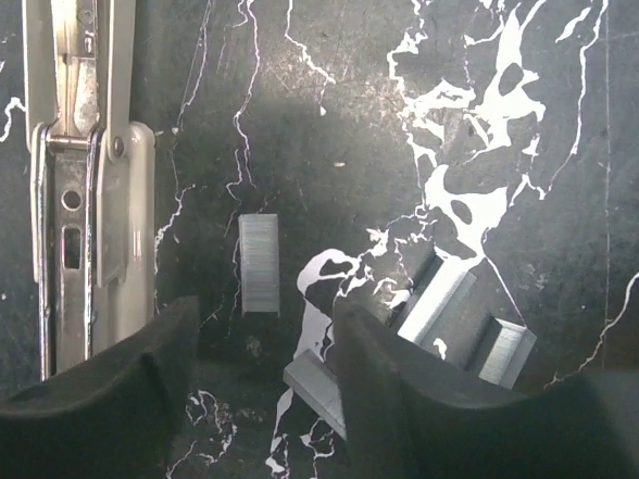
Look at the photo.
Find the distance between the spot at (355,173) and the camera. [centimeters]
15.5 cm.
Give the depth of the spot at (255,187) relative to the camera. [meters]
0.155 m.
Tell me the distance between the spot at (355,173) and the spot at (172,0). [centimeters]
7.8 cm.
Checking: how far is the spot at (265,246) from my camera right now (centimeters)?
15.9 cm.
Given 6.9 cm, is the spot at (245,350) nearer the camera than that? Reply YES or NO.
NO.
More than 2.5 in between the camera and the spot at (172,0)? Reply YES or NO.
YES.
